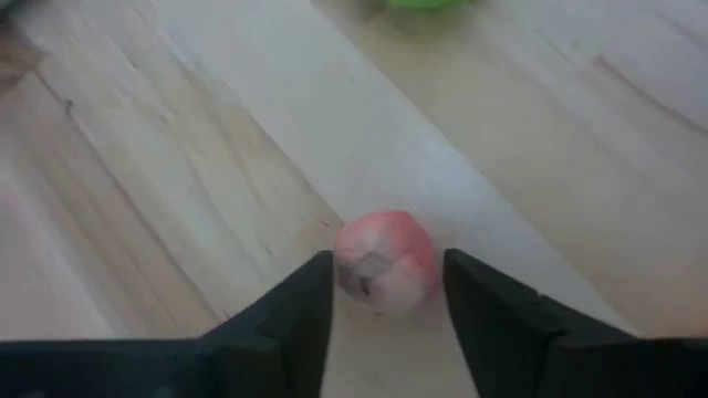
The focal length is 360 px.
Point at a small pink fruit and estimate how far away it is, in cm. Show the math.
Pixel: (387, 270)
Edge pixels: (379, 212), (392, 312)
Size in pixels = sqrt((392 - 379)^2 + (312 - 212)^2) = 101 px
True size ≈ 2.7 cm
Distance = focal length * true size / size in pixels = 360 * 2.7 / 101 = 9.6 cm
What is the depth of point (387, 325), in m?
0.115
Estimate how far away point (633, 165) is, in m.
0.111
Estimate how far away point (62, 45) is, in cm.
14.6
